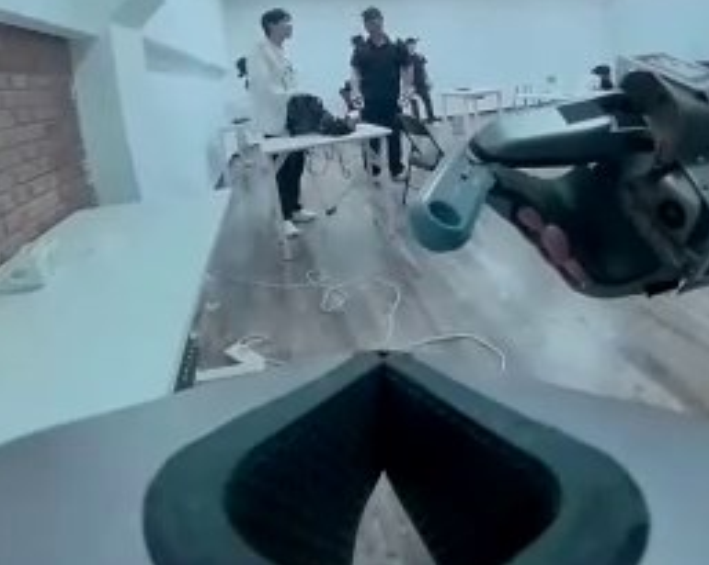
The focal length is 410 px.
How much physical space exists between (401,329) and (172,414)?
1828 millimetres

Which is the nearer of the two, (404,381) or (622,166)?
(404,381)

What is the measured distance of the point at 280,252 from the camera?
275.4 centimetres

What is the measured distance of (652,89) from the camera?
194 millimetres

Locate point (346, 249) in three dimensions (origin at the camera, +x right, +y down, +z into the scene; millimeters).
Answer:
(-54, -209, 2703)

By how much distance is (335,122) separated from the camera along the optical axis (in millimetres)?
2483

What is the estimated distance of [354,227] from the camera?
9.948 ft

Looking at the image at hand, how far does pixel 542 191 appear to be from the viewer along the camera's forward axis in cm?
23.3

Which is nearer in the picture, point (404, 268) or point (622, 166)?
point (622, 166)

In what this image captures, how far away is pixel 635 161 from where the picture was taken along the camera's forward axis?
207 mm

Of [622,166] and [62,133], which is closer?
[622,166]

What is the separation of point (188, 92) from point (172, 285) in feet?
10.093

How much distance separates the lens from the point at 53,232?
1.123m

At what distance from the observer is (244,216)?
3398 millimetres

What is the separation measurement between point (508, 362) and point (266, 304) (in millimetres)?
1195

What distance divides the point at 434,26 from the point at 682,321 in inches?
159.23

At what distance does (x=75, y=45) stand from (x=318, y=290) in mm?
1620

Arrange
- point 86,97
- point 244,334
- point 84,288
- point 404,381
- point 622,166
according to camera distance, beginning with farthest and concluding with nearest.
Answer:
1. point 244,334
2. point 86,97
3. point 84,288
4. point 622,166
5. point 404,381

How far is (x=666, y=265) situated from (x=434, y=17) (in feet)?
16.135

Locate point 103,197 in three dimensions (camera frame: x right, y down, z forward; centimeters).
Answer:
(-102.4, -29.7, 154.2)

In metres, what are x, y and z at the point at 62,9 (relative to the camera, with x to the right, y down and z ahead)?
(-0.970, -0.802, 0.987)

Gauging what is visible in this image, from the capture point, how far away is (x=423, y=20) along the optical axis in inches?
159.02

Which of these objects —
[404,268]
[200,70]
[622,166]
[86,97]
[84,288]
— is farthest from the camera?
[200,70]
